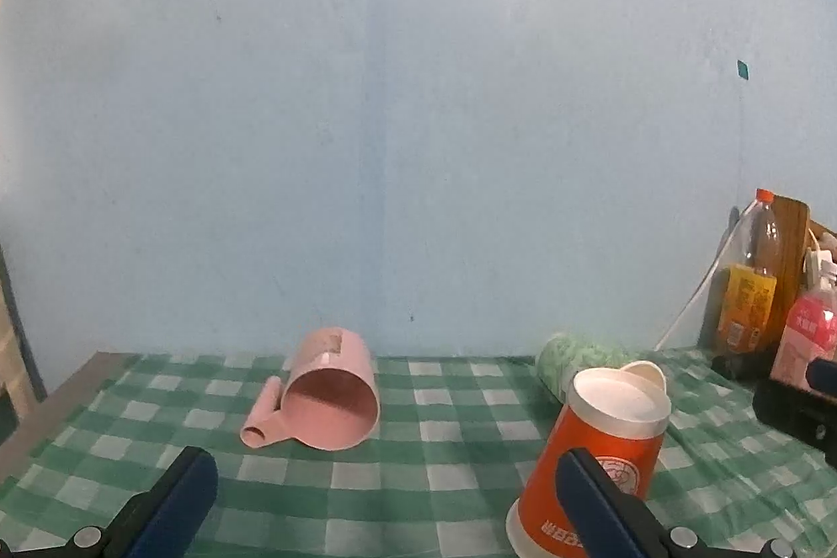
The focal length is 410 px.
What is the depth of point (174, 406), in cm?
35.1
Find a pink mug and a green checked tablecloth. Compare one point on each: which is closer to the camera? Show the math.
Pink mug: pixel (330, 407), depth: about 36.3 cm
Green checked tablecloth: pixel (387, 521), depth: about 24.4 cm
Compare the depths: 24.4 < 36.3
Answer: green checked tablecloth
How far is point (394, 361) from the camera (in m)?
0.47
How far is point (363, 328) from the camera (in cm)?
46.3
